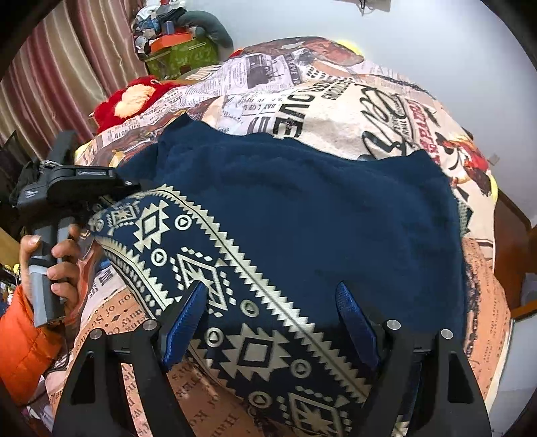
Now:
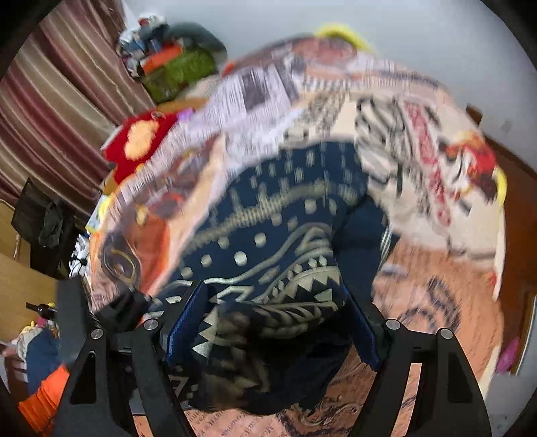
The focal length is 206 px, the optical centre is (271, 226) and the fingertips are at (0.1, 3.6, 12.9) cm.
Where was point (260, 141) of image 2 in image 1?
[261, 102]
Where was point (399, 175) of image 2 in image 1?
[403, 145]
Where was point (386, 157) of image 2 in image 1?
[390, 129]
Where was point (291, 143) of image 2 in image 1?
[295, 104]
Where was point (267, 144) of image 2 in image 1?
[269, 104]
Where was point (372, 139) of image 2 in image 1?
[376, 114]
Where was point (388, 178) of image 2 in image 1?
[393, 146]
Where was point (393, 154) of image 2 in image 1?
[396, 130]
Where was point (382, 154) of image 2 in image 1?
[386, 126]
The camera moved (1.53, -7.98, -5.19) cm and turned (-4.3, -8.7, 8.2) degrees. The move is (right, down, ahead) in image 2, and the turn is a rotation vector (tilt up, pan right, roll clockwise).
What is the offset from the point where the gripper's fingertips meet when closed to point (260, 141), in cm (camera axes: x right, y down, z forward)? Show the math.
Match in image 1: (261, 102)
Lens distortion: too large to triangulate
Depth by eye ≈ 32.4 cm
Right of the camera ≈ -1.8 cm
Down from the camera ≈ -14.2 cm
From the fingertips = (right, down, depth) - fingertips = (-1.8, -14.2, 32.4) - (0.1, 3.6, 12.9) = (-1.9, -17.8, 19.5) cm
Between the fingers? no
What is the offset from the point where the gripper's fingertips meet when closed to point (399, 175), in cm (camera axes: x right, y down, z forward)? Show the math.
Match in image 1: (403, 145)
Lens distortion: too large to triangulate
Depth by eye ≈ 23.4 cm
Right of the camera ≈ 17.3 cm
Down from the camera ≈ -7.0 cm
From the fingertips = (right, down, depth) - fingertips = (17.3, -7.0, 23.4) - (0.1, 3.6, 12.9) = (17.2, -10.6, 10.5) cm
Between the fingers? no
